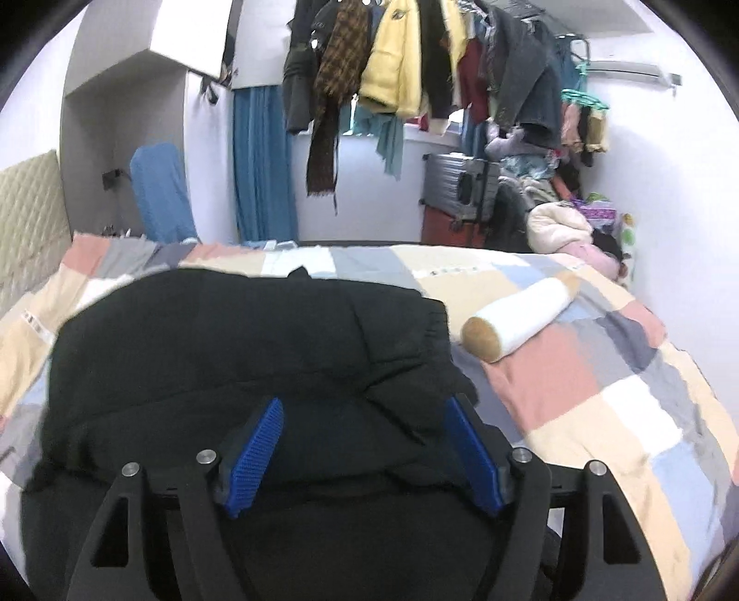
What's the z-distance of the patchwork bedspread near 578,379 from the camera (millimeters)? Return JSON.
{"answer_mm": 357}
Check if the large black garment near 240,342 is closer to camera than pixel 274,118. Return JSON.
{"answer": true}
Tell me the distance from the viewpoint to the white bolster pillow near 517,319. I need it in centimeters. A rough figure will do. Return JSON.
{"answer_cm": 39}
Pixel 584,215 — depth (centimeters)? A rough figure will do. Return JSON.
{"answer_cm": 126}
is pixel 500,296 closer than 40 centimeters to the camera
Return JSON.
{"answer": false}
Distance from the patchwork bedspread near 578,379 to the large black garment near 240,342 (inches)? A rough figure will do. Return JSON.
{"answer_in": 18}
